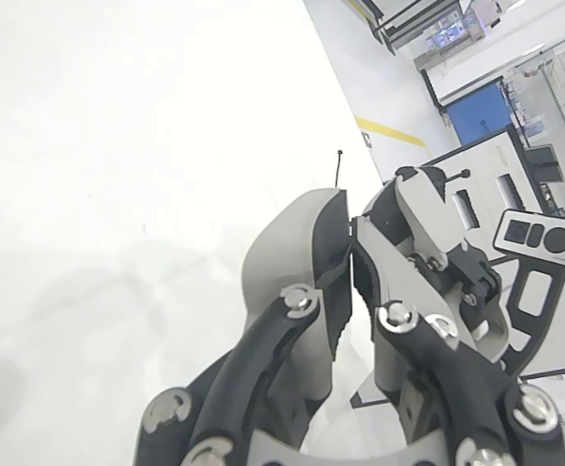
Compute the depth of the spot at pixel (158, 85) in camera coordinates. Tell me briefly.
Answer: 28.6 centimetres or so.
Compute the depth of the spot at pixel (232, 293) in camera coordinates. Tell me briefly.
Answer: 26.8 centimetres or so.
Compute the depth of the spot at pixel (125, 154) in camera coordinates. Tell me briefly.
Answer: 24.5 centimetres or so.
Compute the depth of the spot at pixel (144, 352) in camera coordinates. Tell me briefly.
Answer: 21.1 centimetres or so.
Compute the depth of the spot at pixel (248, 37) in camera coordinates. Tell me briefly.
Answer: 40.8 centimetres or so.
